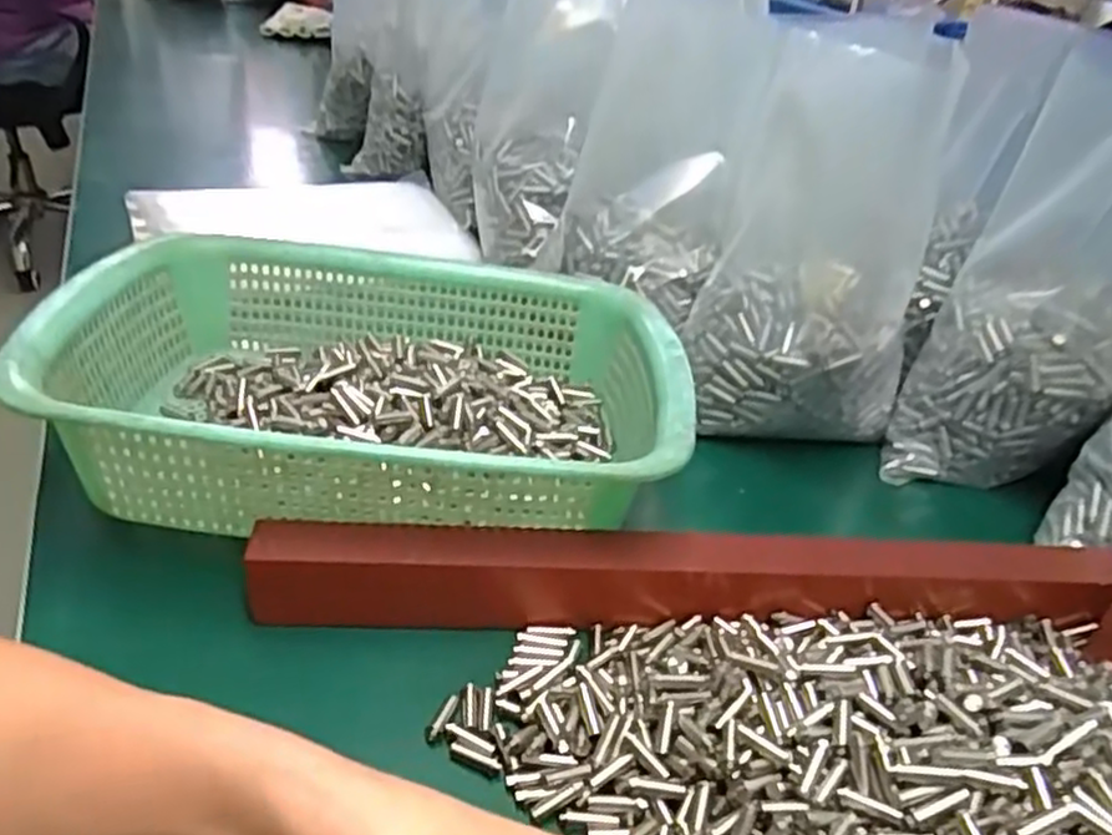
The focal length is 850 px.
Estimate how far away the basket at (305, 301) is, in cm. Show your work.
Edges: (0, 365), (693, 438)
True size: about 36.4 cm
Size in the image = sqrt((693 - 0)^2 + (438 - 365)^2) = 697 px
Distance from the camera = focal length * true size / size in the image = 850 * 36.4 / 697 = 44.4 cm
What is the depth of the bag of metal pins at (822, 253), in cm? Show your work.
Edges: (861, 16), (774, 438)
True size: about 24.9 cm
Size in the image = sqrt((861 - 774)^2 + (438 - 16)^2) = 431 px
Distance from the camera = focal length * true size / size in the image = 850 * 24.9 / 431 = 49.1 cm
